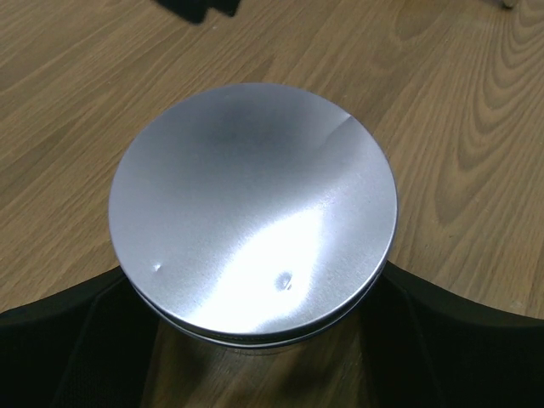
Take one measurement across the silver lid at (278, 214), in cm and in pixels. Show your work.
Real size ≈ 7.8 cm
Endpoints: (109, 214), (396, 214)
Size in the image = 396 - 109 = 287 px
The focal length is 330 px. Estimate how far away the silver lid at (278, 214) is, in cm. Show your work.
Distance = focal length * real size / size in the image = 330 * 7.8 / 287 = 9.0 cm
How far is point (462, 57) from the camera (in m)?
0.214
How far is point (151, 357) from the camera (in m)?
0.136
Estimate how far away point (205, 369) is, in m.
0.133
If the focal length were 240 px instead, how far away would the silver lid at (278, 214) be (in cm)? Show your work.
Distance = focal length * real size / size in the image = 240 * 7.8 / 287 = 6.5 cm
